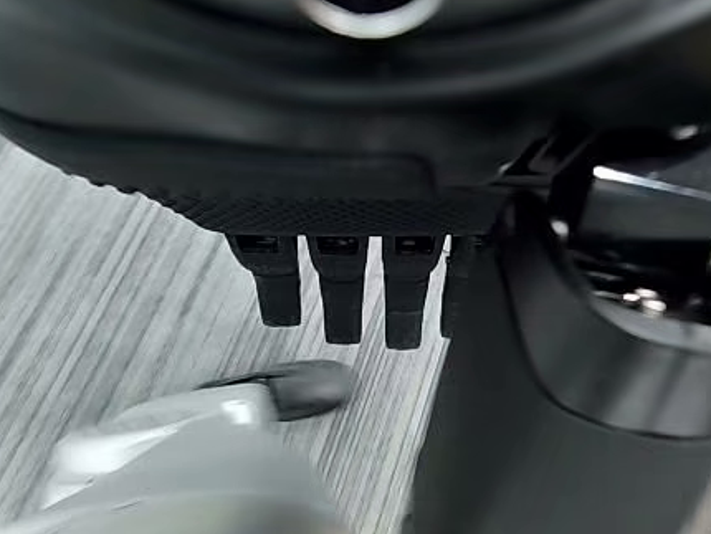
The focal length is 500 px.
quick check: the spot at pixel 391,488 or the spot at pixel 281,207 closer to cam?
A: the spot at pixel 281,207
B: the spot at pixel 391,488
A
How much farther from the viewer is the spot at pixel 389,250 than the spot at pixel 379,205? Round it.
4 cm.
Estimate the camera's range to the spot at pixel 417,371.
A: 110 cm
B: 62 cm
B
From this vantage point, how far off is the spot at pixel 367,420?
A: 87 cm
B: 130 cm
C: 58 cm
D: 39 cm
C
